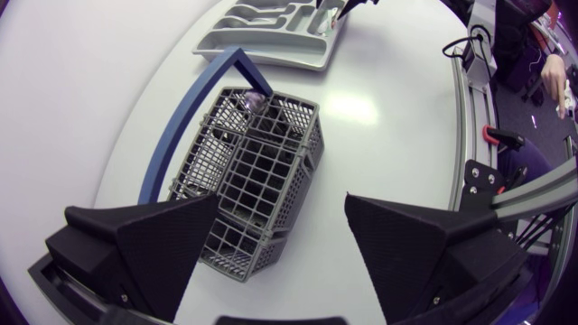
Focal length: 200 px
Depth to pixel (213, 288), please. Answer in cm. That's 29.1 cm.
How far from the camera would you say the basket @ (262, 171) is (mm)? About 229 mm from the camera.
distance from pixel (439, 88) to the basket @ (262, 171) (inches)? That's roughly 14.9 in.
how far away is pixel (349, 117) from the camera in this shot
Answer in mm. Its depth is about 341 mm.
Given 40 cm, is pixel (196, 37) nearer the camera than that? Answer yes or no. no
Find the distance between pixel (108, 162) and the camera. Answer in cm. Its depth is about 51.5 cm.
